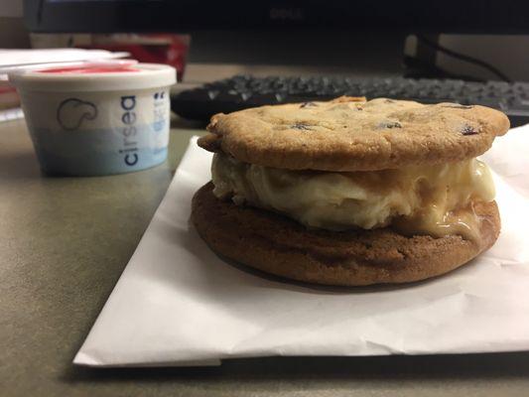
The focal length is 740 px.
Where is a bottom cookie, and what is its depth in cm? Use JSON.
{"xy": [331, 248], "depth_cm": 21.8}
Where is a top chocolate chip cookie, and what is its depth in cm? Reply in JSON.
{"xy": [353, 133], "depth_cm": 21.8}
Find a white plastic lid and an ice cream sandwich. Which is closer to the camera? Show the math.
White plastic lid: pixel (94, 78), depth ≈ 29.8 cm
Ice cream sandwich: pixel (349, 190), depth ≈ 21.9 cm
Comparison: 21.9 < 29.8
Closer to the camera: ice cream sandwich
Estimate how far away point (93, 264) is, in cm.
23.1
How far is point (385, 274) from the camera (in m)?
0.214
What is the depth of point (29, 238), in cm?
24.9
